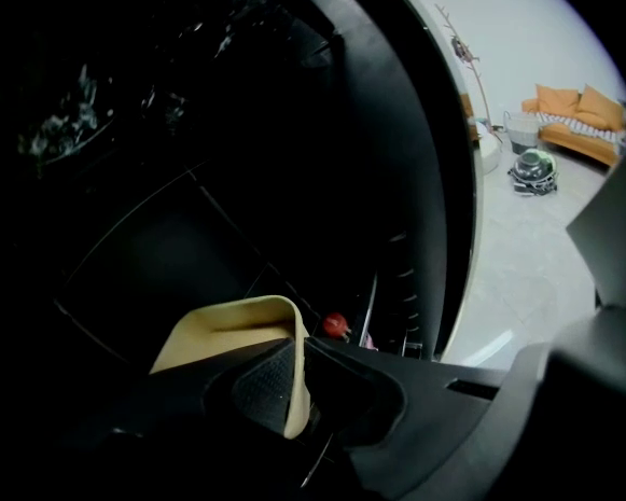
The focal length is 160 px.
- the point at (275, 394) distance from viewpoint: 77 mm
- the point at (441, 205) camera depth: 146 mm
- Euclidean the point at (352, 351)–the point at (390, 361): 21 mm
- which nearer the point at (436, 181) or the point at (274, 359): The point at (274, 359)
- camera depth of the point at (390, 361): 61 mm
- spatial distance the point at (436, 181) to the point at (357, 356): 167 mm
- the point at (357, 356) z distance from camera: 72 mm
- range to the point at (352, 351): 77 mm
